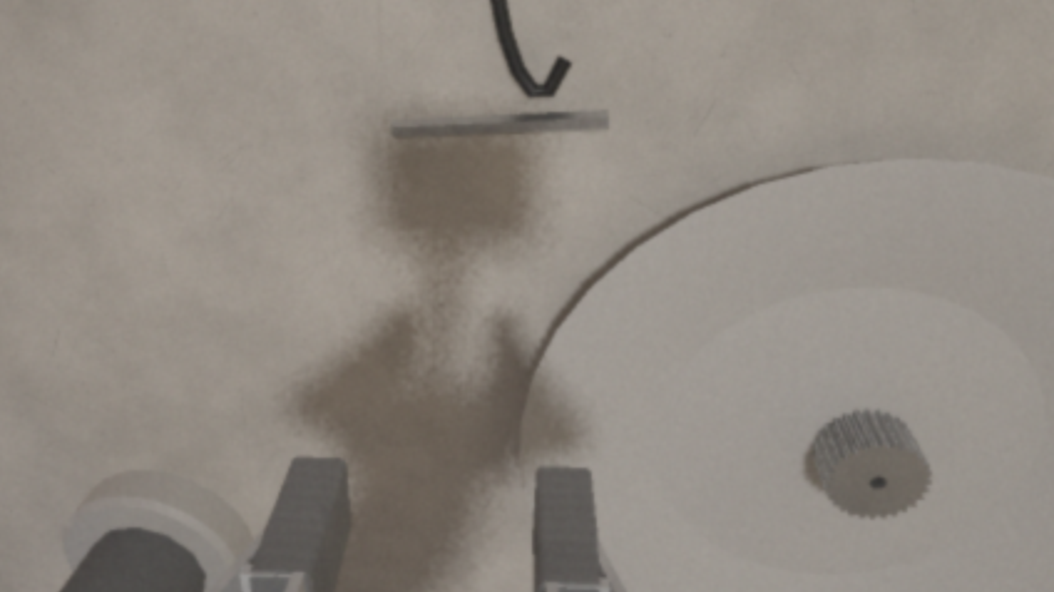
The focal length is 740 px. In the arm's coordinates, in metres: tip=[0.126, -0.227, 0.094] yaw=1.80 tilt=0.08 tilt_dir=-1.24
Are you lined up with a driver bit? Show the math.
Driver bit: pixel (500, 125)
Going straight down, the gripper lands at: (524, 152)
Gap right in the image ≈ -0.009 m
Gap up in the image ≈ 0.011 m
Image right, in the arm's axes = (cos(yaw), sin(yaw)) = (cos(1.80), sin(1.80)) = (-0.227, 0.974)
Image up, in the arm's axes = (-sin(yaw), cos(yaw)) = (-0.974, -0.227)
Move = gap right · image right + gap up · image up = -0.009 · (-0.227, 0.974) + 0.011 · (-0.974, -0.227) = (-0.009, -0.011) m
Target = tip + move = (0.126, -0.227) + (-0.009, -0.011) = (0.117, -0.238) m
Length of the move = √((-0.009)² + (-0.011)²) = 0.014 m
Lined up (within 0.02 m)? 0.014 < 0.02, so yes
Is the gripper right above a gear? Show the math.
Gear: pixel (871, 463)
Going straight down, the gripper lands at: (524, 152)
Gap right in the image ≈ 0.139 m
Gap up in the image ≈ -0.107 m
Image right, in the arm's axes = (cos(yaw), sin(yaw)) = (cos(1.80), sin(1.80)) = (-0.227, 0.974)
Image up, in the arm's axes = (-sin(yaw), cos(yaw)) = (-0.974, -0.227)
Move = gap right · image right + gap up · image up = 0.139 · (-0.227, 0.974) + (-0.107) · (-0.974, -0.227) = (0.073, 0.160) m
Target = tip + move = (0.126, -0.227) + (0.073, 0.160) = (0.199, -0.067) m
Length of the move = √(0.073² + 0.160²) = 0.176 m
Lined up (within 0.02 m)? 0.176 ≥ 0.02, so no
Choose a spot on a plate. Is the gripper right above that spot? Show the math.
Plate: pixel (824, 334)
Going straight down, the gripper lands at: (524, 152)
Gap right in the image ≈ 0.117 m
Gap up in the image ≈ -0.064 m
Image right, in the arm's axes = (cos(yaw), sin(yaw)) = (cos(1.80), sin(1.80)) = (-0.227, 0.974)
Image up, in the arm's axes = (-sin(yaw), cos(yaw)) = (-0.974, -0.227)
Move = gap right · image right + gap up · image up = 0.117 · (-0.227, 0.974) + (-0.064) · (-0.974, -0.227) = (0.036, 0.128) m
Target = tip + move = (0.126, -0.227) + (0.036, 0.128) = (0.162, -0.099) m
Length of the move = √(0.036² + 0.128²) = 0.133 m
Lined up (within 0.02 m)? 0.133 ≥ 0.02, so no
